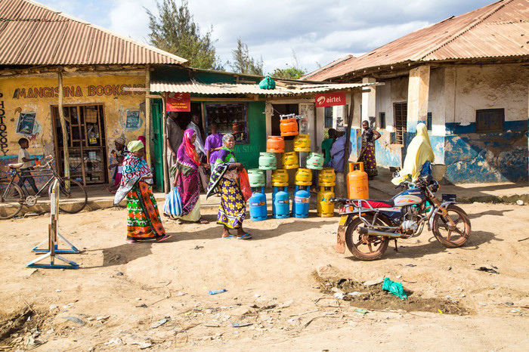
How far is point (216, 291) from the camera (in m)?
5.14
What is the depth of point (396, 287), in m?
4.96
